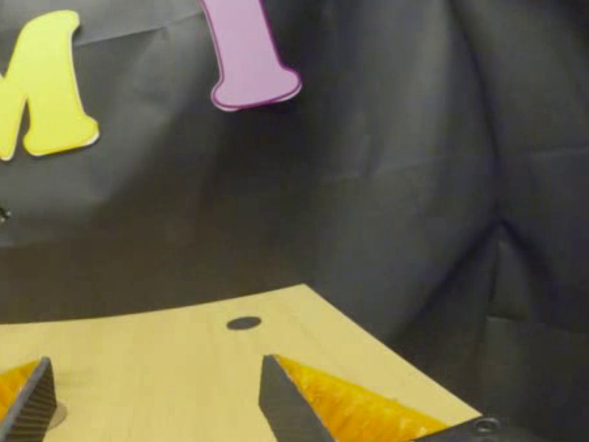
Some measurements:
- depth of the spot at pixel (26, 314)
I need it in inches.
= 25
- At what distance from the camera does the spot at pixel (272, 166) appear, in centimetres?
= 68
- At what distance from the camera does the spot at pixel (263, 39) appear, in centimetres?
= 65
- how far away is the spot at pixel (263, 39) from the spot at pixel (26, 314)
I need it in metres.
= 0.71
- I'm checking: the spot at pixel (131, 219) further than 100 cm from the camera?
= no
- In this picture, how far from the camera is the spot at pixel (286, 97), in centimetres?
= 66
